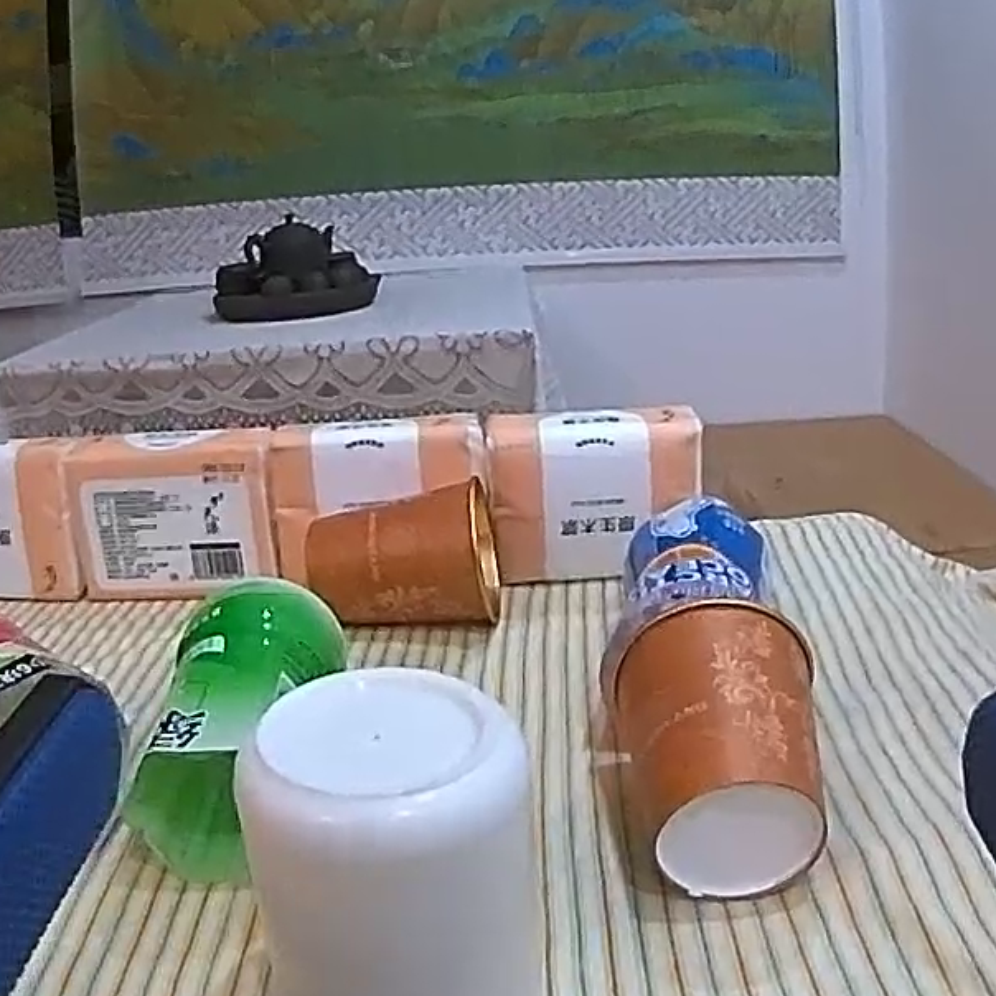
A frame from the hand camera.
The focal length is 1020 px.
the orange paper cup at pixel (x=409, y=561) width, estimated: 2.4 in
camera-nearest of the blue can at pixel (x=701, y=525) and the green bottle: The green bottle
straight-line distance the green bottle at pixel (x=253, y=643) to the orange paper cup at pixel (x=409, y=561): 5.1 in
